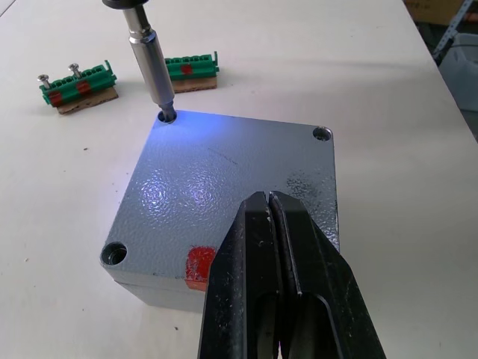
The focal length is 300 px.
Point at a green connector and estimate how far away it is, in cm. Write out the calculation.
Location: (195, 66)
Endpoints: (191, 56), (194, 78)
Size in pixels = sqrt((194 - 191)^2 + (78 - 56)^2) = 22 px
True size ≈ 1.6 cm
Depth = focal length * true size / size in pixels = 300 * 1.6 / 22 = 21.8 cm
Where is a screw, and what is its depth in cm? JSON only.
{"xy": [43, 78], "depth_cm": 18.7}
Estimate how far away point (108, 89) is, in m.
0.215
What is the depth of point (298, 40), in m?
0.260
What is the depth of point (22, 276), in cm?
14.3
